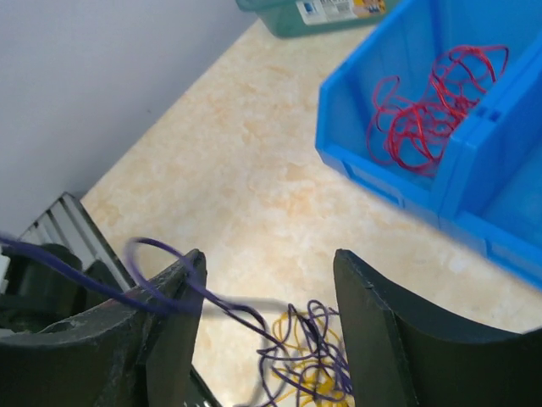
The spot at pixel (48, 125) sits 23.8 inches from the camera.
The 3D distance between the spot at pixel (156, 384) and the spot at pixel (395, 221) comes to 13.0 inches.
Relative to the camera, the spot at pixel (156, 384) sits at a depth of 3.4 inches.
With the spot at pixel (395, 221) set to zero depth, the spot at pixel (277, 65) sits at 8.9 inches.
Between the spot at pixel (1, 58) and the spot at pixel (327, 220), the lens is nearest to the spot at pixel (327, 220).
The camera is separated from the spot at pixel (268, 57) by 24.5 inches.
